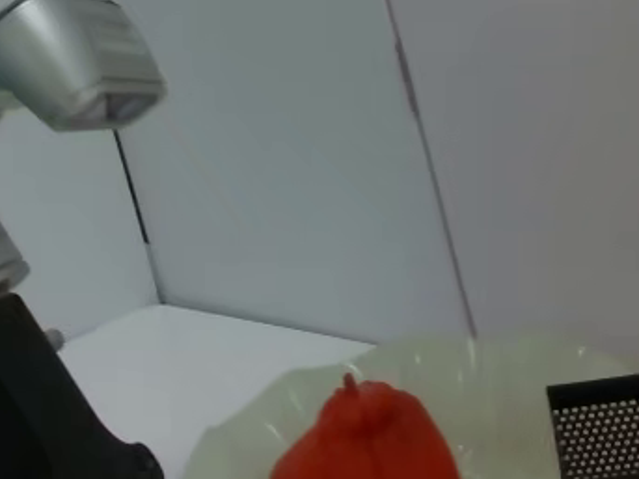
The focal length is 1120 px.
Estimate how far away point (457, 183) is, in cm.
68.0
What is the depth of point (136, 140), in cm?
100.1
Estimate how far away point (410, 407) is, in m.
0.54
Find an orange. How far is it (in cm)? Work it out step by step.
Position in the image: (366, 470)
Endpoints: (285, 451), (449, 451)
Apparent size = 449 - 285 = 164 px
Actual size ~ 7.6 cm
Depth = focal length * actual size / apparent size = 1120 * 7.6 / 164 = 51.9 cm
